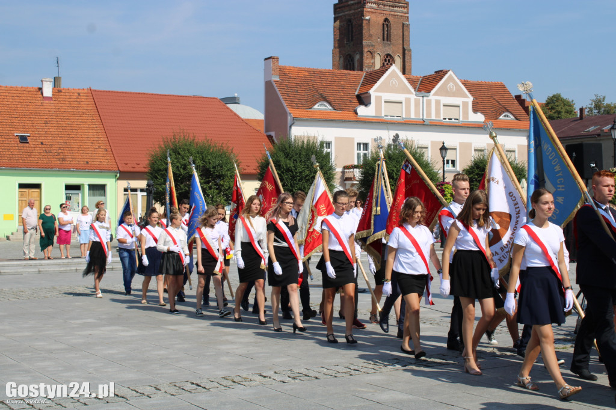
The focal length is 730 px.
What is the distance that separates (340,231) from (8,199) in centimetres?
3159

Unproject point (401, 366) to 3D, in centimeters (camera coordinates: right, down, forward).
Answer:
(94, 162, 735)

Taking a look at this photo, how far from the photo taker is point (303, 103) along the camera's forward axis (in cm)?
4519

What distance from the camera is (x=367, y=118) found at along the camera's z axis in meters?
46.3

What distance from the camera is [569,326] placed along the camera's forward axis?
9828 mm

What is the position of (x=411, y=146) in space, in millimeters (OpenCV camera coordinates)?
(6021, -3423, 42625)

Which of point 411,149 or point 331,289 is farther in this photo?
point 411,149

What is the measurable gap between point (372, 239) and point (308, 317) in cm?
156

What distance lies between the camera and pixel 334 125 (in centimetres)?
4525

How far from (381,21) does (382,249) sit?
233 feet

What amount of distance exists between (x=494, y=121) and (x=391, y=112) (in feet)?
27.4

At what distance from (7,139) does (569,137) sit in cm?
4510

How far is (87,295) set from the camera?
14164 millimetres

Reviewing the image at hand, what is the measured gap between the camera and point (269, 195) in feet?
45.0

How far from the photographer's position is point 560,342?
8578 millimetres

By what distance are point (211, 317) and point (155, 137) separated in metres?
32.3

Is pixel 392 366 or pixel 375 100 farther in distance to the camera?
pixel 375 100

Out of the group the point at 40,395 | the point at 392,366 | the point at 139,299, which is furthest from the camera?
the point at 139,299

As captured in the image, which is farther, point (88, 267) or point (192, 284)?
point (192, 284)

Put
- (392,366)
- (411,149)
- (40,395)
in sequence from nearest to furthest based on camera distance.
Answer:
1. (40,395)
2. (392,366)
3. (411,149)

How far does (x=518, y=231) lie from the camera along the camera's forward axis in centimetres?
650

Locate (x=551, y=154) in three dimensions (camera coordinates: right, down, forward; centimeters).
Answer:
(257, -53, 772)

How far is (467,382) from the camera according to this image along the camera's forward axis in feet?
21.9
